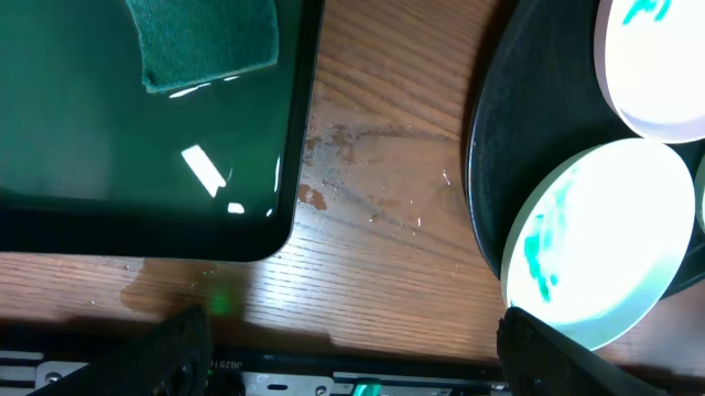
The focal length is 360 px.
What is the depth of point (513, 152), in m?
0.251
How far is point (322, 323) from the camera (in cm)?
28.9
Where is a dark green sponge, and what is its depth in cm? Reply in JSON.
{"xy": [204, 39], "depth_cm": 16.4}
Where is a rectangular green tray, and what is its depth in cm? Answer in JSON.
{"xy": [132, 142], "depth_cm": 20.1}
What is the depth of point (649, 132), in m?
0.256
